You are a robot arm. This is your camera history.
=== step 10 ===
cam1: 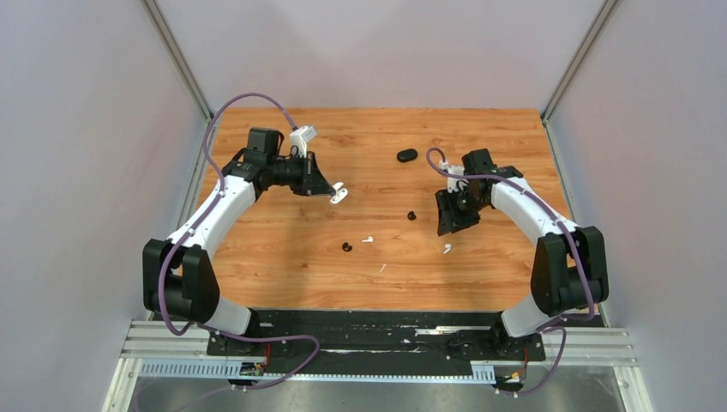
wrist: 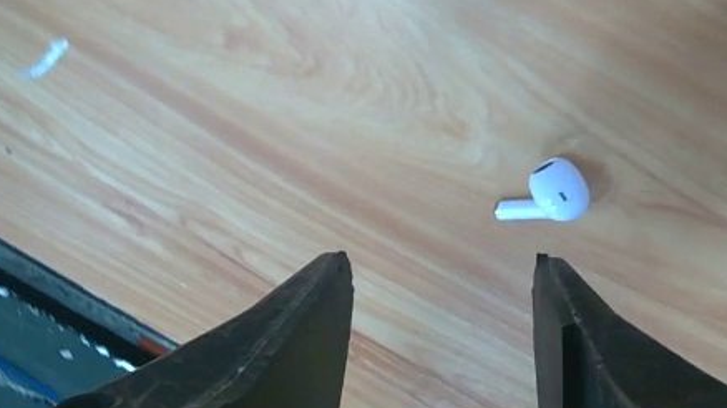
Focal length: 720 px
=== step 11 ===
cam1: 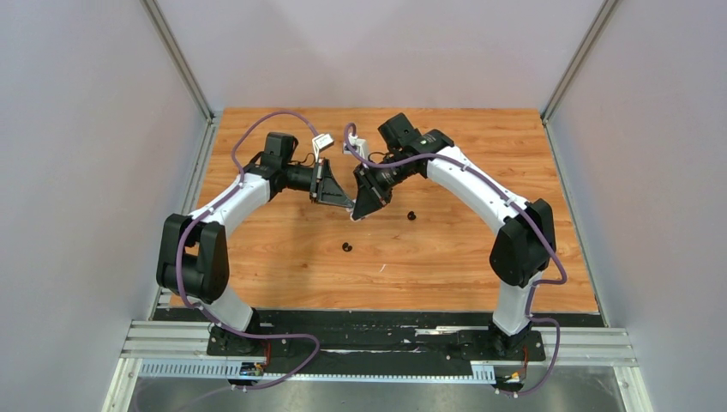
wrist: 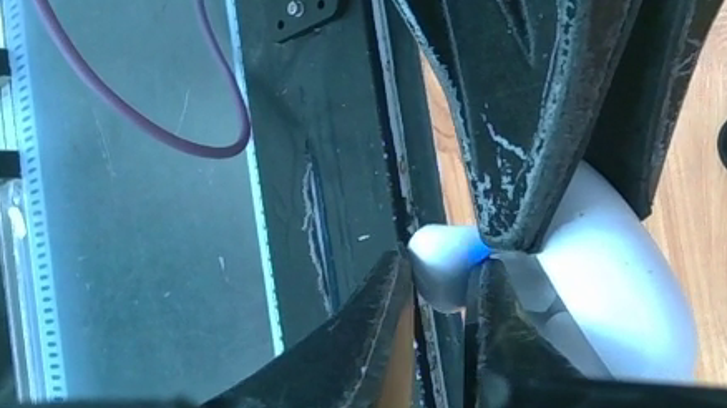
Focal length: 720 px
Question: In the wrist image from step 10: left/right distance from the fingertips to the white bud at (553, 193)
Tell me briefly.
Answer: Should be 3.2 centimeters to the right.

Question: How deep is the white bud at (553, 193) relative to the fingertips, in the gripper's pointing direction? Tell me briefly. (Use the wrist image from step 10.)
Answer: Close to 4.7 centimeters.

